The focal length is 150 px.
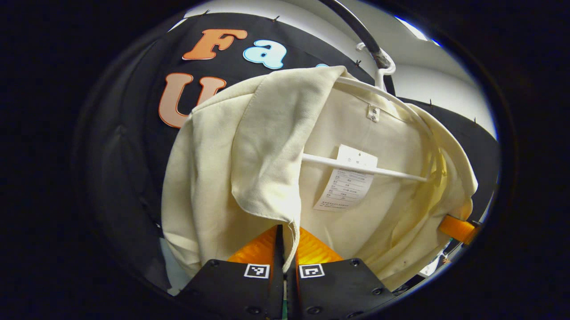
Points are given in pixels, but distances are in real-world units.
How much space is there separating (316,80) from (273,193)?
0.336 feet

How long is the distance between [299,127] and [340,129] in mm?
56

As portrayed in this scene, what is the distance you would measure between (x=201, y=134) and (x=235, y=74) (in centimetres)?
60.6

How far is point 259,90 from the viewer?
10.6 cm

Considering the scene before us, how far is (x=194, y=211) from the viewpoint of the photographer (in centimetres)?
11.1

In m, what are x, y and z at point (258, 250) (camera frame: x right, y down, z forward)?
(-0.019, 0.074, 0.082)

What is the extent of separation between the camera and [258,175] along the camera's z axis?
0.310 ft

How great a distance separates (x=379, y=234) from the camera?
164 mm

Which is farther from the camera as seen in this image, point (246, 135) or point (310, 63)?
point (310, 63)

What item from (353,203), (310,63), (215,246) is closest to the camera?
(215,246)

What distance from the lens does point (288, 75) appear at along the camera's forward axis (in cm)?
10.3

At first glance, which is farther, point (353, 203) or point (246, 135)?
point (353, 203)

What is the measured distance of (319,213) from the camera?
15.0 cm

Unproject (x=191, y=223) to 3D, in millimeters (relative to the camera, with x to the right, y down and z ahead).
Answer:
(-106, 82, 122)

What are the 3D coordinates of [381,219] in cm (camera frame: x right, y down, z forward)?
(14.8, 10.2, 16.3)

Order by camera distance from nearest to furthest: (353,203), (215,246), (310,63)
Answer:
(215,246)
(353,203)
(310,63)

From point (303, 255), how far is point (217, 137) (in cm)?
12.2

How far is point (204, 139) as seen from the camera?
0.348ft

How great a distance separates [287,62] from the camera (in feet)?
1.927

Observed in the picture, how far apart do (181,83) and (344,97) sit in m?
0.680

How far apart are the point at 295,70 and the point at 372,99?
9.1 cm

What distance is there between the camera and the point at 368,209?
0.514ft

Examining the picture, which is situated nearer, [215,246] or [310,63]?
[215,246]
